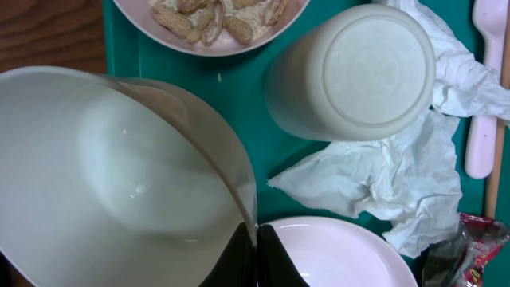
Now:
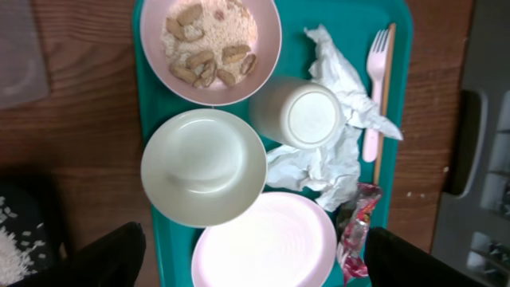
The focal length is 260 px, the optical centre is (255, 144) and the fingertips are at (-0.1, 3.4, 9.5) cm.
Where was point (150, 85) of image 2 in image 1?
[121, 36]
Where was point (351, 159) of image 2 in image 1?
[444, 168]
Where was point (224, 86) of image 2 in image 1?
[235, 45]
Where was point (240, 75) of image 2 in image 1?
[261, 26]
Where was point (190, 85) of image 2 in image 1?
[182, 39]
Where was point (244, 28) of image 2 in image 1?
out of view
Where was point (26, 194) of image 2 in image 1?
out of view
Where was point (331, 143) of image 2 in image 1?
[407, 139]
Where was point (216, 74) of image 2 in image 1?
[223, 24]
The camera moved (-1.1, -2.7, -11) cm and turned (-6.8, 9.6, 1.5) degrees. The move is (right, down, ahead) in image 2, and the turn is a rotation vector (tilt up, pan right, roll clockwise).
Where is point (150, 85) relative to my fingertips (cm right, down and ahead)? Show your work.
Match in image 1: (121, 36)
Lens distortion: small
Without the rotation = (121, 36) rotated by (6.8, -9.6, -1.5) degrees = (45, -13)
Disparity in x = 45 − 150 = -105 px
Pixels from centre = 45 − 255 = -210 px
Depth = (focal length × move right − pixels from centre × move ahead) ÷ disparity = (260 × (-1.1) − (-210) × (-11)) ÷ (-105) = (-286 − 2310) ÷ (-105) = -2596 ÷ (-105) = 24.7 cm
Right of the camera ≈ -10.2 cm
Down from the camera ≈ -5.6 cm
Offset = (right, down, depth) − fingertips = (-10.2, -5.6, 24.7) − (-0.1, 3.4, 9.5) = (-10.1, -9.0, 15.2) cm
Between the fingers? no
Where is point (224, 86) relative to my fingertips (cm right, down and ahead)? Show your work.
Match in image 1: (235, 45)
Lens distortion: small
Without the rotation = (235, 45) rotated by (6.8, -9.6, -1.5) degrees = (184, 5)
Disparity in y = 5 − 86 = -81 px
Pixels from centre = 5 − 144 = -139 px
Depth = (focal length × move down − pixels from centre × move ahead) ÷ disparity = (260 × (-2.7) − (-139) × (-11)) ÷ (-81) = (-702 − 1529) ÷ (-81) = -2231 ÷ (-81) = 27.5 cm
Right of the camera = (x − centre x) × depth ÷ focal length = (224 − 255) × 27.5 ÷ 260 = -3.3 cm
Down from the camera = (y − centre y) × depth ÷ focal length = (86 − 144) × 27.5 ÷ 260 = -6.1 cm
Offset = (right, down, depth) − fingertips = (-3.3, -6.1, 27.5) − (-0.1, 3.4, 9.5) = (-3.2, -9.5, 18.0) cm
Between the fingers? no
